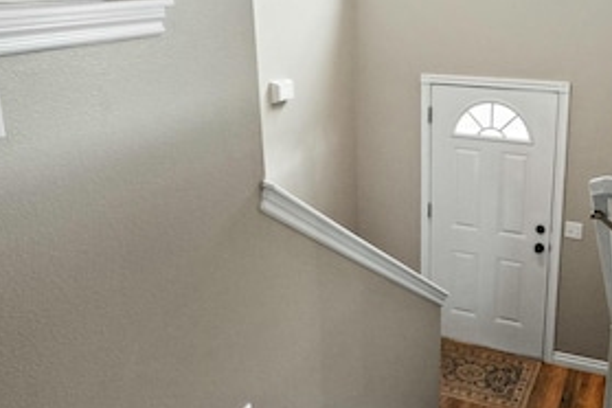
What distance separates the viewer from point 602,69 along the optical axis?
367 cm

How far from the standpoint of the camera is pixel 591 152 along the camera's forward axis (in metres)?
3.89

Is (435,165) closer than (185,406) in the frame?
No

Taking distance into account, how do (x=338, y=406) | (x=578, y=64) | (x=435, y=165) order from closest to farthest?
(x=338, y=406) < (x=578, y=64) < (x=435, y=165)

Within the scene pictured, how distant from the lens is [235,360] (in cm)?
197

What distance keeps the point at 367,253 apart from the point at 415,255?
242 centimetres

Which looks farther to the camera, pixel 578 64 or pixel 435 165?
pixel 435 165

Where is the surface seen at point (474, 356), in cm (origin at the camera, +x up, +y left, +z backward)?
(-116, -131, -476)

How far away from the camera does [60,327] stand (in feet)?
4.77

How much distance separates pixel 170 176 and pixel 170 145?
77mm

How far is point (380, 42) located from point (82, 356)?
3409mm

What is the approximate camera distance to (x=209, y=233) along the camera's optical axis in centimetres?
179

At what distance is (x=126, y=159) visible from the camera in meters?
1.52

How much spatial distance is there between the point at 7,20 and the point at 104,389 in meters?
0.84

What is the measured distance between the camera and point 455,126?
4.35m

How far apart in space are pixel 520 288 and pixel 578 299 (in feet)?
1.37

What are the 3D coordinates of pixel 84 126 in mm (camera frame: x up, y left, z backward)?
(171, 451, -1418)

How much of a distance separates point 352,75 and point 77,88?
3.38 m

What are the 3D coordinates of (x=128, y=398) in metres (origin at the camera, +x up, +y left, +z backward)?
(-0.45, 0.40, -1.65)

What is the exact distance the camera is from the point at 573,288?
4.31 m

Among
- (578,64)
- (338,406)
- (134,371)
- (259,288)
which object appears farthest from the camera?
(578,64)

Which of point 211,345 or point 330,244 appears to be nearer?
point 211,345

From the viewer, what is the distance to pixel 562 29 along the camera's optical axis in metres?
3.72
